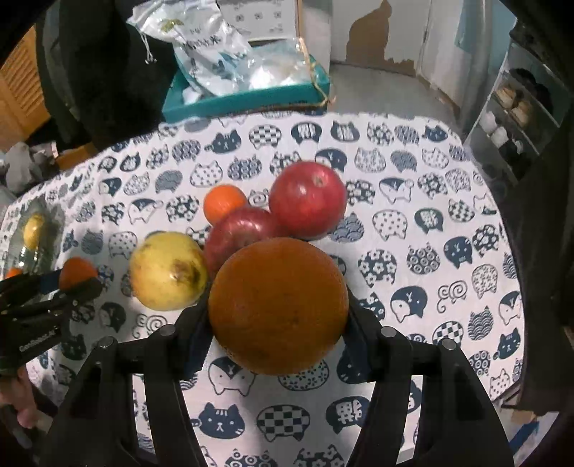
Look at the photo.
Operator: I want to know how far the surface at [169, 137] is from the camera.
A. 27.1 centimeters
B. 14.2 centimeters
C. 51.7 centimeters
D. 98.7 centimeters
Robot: A. 27.1 centimeters
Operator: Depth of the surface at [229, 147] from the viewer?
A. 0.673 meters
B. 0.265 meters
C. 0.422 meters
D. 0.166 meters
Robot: B. 0.265 meters
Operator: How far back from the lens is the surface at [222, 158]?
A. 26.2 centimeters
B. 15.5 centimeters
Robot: A. 26.2 centimeters
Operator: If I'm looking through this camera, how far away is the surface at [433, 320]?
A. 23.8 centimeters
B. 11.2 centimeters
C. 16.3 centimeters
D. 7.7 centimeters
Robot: C. 16.3 centimeters
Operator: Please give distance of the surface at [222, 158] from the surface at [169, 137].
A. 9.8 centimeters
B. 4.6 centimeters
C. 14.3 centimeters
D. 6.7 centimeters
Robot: A. 9.8 centimeters
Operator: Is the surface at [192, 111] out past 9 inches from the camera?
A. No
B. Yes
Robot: B. Yes
